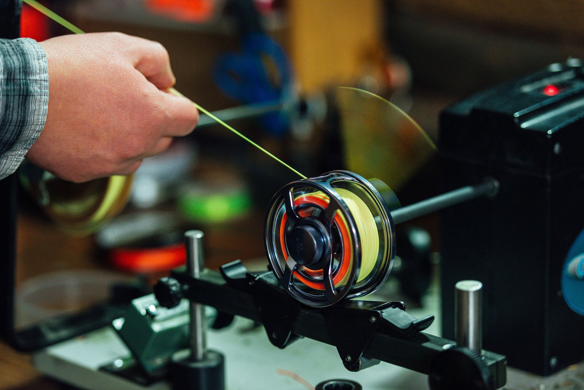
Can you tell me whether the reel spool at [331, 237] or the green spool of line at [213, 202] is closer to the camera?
The reel spool
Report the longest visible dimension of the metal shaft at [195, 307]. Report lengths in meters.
0.106 m
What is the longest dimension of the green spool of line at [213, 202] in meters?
0.117 m
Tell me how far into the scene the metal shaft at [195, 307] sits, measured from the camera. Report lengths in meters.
0.840 m
